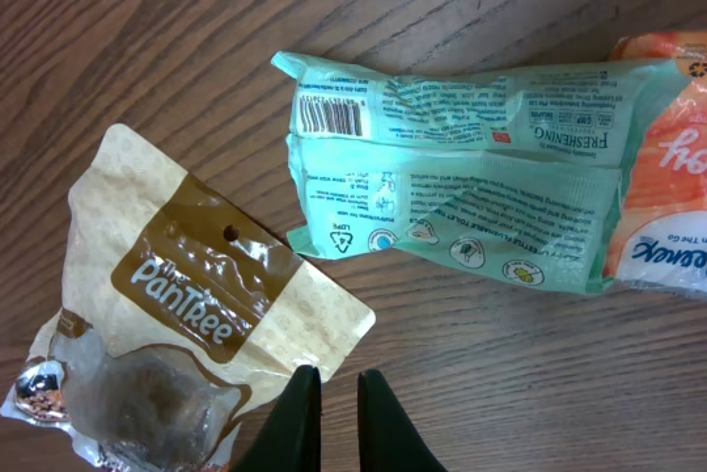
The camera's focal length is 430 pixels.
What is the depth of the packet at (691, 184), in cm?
12.6
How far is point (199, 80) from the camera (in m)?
0.179
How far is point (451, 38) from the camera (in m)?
0.146
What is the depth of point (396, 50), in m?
0.153
